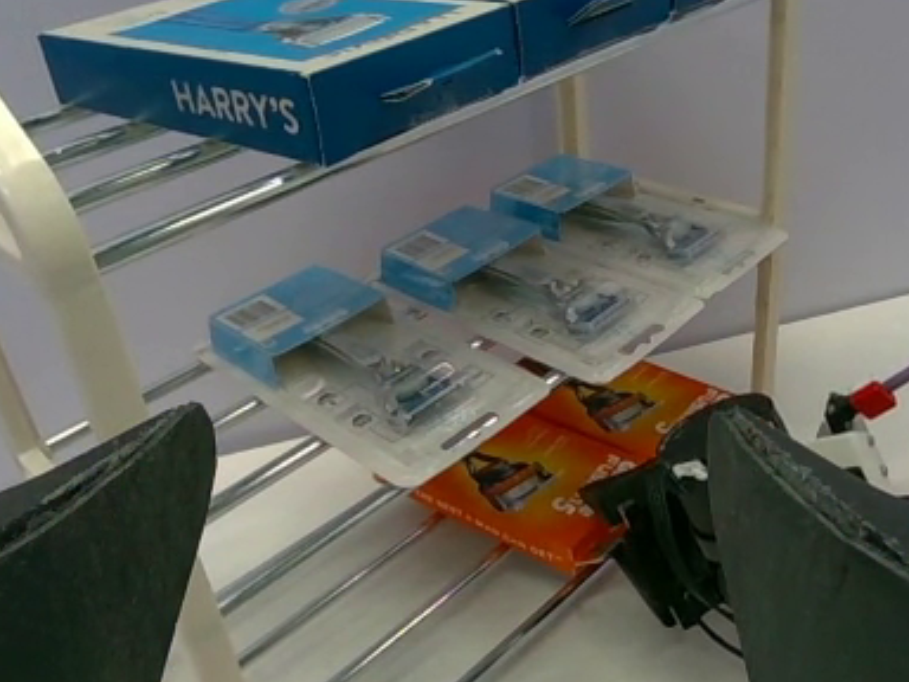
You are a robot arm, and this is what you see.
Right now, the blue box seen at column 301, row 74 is 20 centimeters from the gripper tips.
